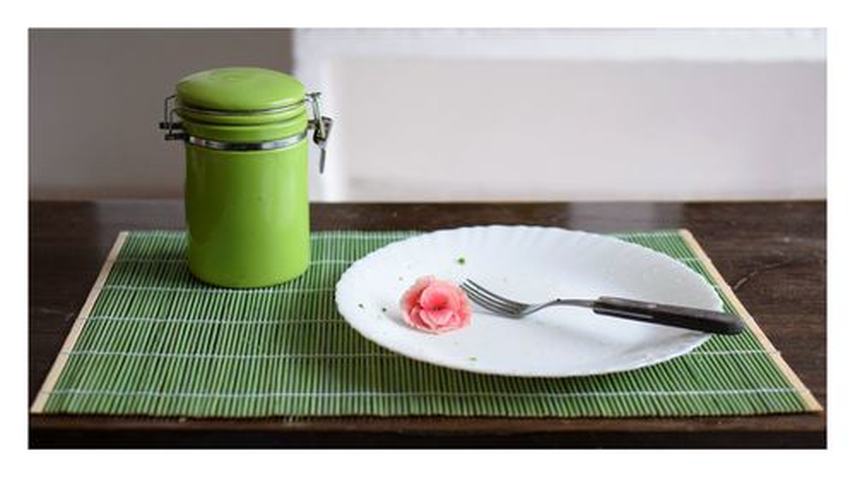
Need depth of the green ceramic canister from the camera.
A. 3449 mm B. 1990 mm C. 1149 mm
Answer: C
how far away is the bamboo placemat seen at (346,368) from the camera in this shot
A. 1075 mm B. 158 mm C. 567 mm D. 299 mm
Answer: A
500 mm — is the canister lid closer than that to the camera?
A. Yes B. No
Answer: B
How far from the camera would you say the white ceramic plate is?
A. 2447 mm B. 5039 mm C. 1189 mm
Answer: C
